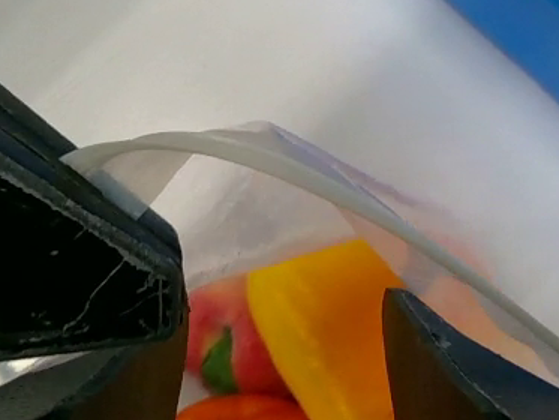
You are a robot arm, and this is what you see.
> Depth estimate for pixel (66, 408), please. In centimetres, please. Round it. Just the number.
8
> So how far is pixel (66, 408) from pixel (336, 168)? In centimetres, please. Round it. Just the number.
29
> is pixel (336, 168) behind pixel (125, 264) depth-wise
yes
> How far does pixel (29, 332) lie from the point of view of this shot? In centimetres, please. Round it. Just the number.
7
